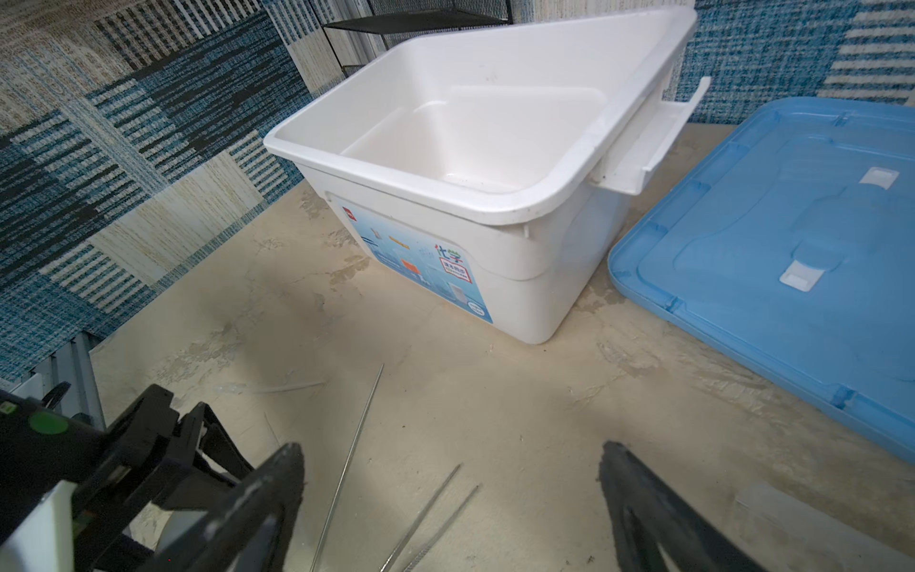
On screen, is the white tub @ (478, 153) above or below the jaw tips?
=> above
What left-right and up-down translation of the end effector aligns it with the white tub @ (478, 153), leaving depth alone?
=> 1.6 inches right, 1.4 inches up
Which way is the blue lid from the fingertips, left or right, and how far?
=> 10.8 inches right
